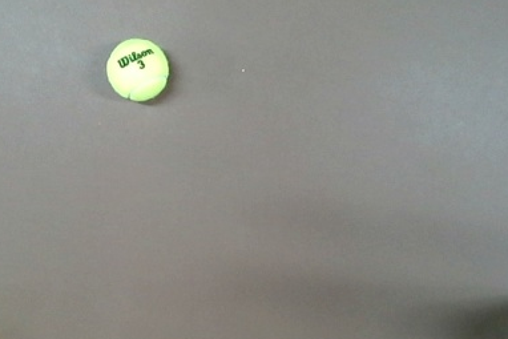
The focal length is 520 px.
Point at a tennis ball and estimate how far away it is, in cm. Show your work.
Location: (136, 68)
Opposite edges: (107, 70), (168, 70)
Size in the image = 168 - 107 = 61 px
True size ≈ 6.8 cm
Distance from the camera = focal length × true size / size in the image = 520 × 6.8 / 61 = 58.0 cm
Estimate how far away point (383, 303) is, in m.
0.66
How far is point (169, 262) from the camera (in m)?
0.65
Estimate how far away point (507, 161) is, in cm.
63.9
